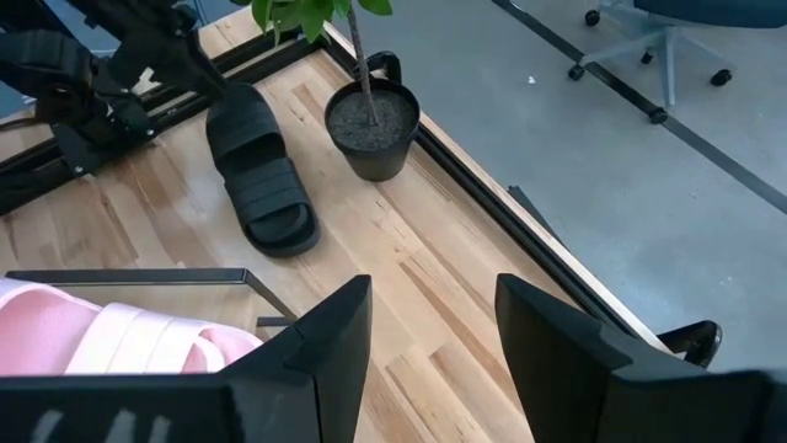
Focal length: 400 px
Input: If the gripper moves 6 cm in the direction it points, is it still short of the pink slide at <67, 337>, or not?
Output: Yes
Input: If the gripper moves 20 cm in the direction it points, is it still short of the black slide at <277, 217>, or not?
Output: Yes
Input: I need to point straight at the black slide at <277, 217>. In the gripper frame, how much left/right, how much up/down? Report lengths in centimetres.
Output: Left 16.8 cm / down 11.6 cm
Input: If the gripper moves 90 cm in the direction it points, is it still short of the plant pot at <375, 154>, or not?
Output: No
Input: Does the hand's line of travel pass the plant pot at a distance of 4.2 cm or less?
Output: No
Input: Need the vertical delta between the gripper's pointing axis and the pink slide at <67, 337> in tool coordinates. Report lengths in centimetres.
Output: Down 11.9 cm
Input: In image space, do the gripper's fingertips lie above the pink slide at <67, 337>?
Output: Yes
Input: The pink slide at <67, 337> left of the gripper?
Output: Yes
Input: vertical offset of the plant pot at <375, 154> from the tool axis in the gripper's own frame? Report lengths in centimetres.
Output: Down 4.0 cm
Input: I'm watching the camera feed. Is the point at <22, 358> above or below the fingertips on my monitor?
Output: Below
